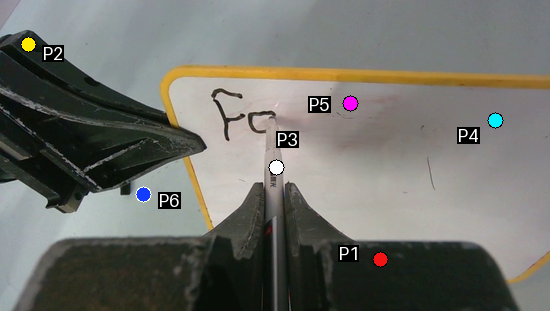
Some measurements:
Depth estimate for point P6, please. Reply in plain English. About 34.9 cm.
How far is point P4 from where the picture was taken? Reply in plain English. Depth: 15.9 cm.
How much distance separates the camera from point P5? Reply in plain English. The depth is 16.5 cm.
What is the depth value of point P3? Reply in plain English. Roughly 14.4 cm.
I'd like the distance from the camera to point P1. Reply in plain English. Maybe 3.3 cm.
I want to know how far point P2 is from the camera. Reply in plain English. Roughly 16.2 cm from the viewpoint.
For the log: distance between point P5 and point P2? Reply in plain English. Best guess: 19.2 cm.
